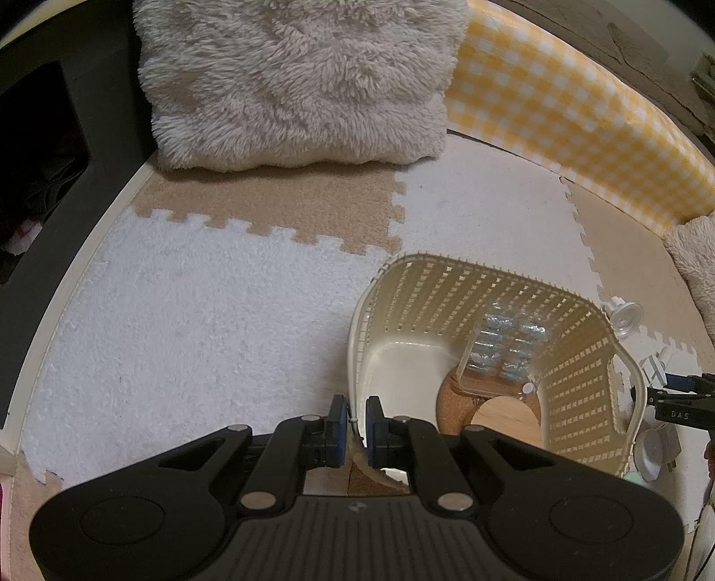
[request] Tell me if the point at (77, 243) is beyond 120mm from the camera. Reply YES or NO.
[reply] YES.
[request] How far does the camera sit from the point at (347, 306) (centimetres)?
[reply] 28.3
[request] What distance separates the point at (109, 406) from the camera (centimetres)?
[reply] 20.9
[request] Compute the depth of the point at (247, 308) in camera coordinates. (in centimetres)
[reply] 26.8
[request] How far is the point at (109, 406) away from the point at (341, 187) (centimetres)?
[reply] 31.8
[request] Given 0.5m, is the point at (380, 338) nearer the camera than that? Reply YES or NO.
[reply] YES.
